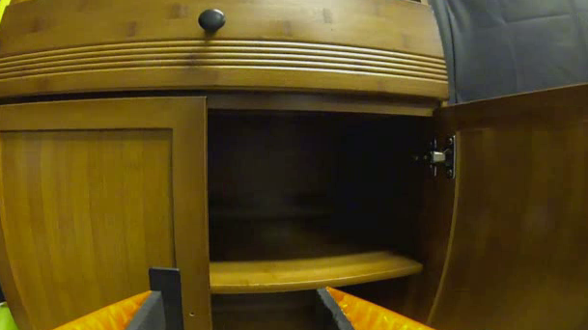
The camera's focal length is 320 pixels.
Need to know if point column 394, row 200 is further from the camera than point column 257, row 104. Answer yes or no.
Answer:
Yes
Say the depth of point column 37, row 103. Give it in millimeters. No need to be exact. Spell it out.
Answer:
Two hundred forty-two millimetres
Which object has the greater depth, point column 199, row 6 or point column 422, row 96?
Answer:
Point column 422, row 96
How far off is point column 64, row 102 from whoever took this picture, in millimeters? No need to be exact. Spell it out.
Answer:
Two hundred fifty-two millimetres
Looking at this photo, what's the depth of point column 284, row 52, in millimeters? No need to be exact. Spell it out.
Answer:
Three hundred five millimetres
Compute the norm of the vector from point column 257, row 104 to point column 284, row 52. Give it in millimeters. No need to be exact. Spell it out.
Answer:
Seventy millimetres
